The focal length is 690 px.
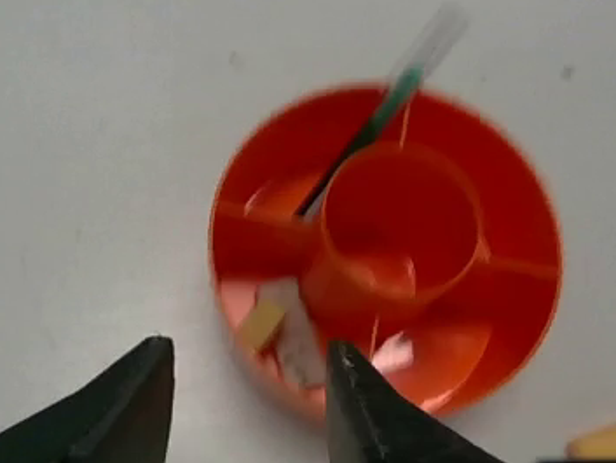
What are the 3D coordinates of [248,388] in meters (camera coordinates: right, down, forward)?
(-0.031, 0.082, 0.353)

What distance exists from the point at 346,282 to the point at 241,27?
0.747 ft

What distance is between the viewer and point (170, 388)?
0.14 meters

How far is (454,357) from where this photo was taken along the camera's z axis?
13.31 inches

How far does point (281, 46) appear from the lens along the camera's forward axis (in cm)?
42.8

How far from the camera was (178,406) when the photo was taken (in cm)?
34.7

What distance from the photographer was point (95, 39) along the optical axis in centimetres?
41.9

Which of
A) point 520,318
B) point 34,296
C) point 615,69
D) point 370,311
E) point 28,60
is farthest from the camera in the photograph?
point 615,69

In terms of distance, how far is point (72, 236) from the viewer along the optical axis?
1.226 ft

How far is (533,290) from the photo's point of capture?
29.8 cm

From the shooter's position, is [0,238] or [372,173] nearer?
[372,173]

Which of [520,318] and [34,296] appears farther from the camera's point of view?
[34,296]

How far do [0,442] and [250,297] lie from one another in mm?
246

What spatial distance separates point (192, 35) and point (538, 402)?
292mm

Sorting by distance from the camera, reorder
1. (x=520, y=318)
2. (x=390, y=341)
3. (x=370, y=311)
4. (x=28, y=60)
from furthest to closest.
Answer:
(x=28, y=60) > (x=390, y=341) > (x=520, y=318) > (x=370, y=311)

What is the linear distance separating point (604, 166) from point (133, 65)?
288 mm

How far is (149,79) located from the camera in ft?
1.35

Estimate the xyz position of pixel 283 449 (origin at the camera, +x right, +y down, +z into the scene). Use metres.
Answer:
(-0.013, 0.112, 0.344)

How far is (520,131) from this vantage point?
1.382 feet

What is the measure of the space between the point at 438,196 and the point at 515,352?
7.4cm

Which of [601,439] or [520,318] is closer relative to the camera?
[520,318]

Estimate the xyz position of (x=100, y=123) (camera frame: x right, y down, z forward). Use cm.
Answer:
(-12.2, -6.3, 39.9)

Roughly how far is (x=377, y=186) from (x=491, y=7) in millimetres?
216
